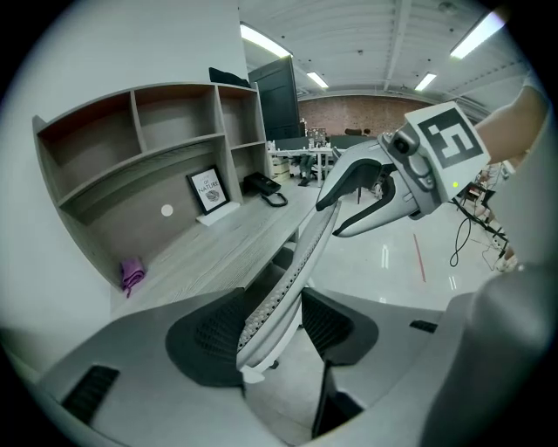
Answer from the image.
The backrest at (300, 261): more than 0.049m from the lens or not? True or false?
True
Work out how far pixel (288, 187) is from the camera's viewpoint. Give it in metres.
Roughly 0.783m from the viewpoint.
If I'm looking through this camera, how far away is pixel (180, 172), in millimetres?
Roughly 467mm from the viewpoint.
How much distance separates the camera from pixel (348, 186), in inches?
It's roughly 6.2in from the lens.
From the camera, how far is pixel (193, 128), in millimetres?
Pixel (193, 128) sits about 443mm away.
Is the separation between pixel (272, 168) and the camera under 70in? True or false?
False
